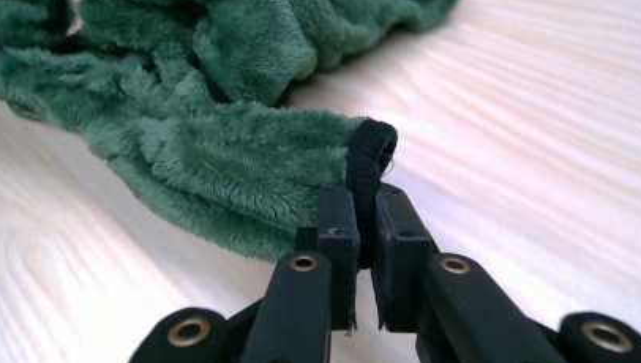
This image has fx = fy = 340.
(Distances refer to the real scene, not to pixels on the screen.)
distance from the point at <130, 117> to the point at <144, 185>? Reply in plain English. My estimate is 3.0 centimetres.
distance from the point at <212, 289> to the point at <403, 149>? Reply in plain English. My estimate is 10.6 centimetres.
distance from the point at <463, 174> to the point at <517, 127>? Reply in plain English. My estimate is 4.0 centimetres.
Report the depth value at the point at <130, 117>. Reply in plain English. About 14.0 centimetres.
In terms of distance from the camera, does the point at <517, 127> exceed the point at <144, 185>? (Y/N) Y.
